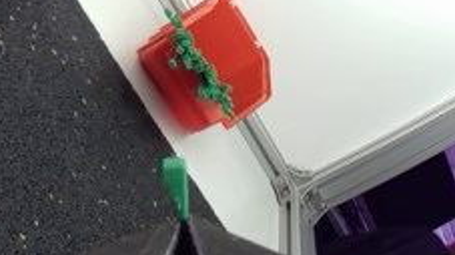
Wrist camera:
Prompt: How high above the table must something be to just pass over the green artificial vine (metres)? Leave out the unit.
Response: 0.091

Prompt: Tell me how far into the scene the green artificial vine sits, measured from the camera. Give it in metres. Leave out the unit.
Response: 0.466

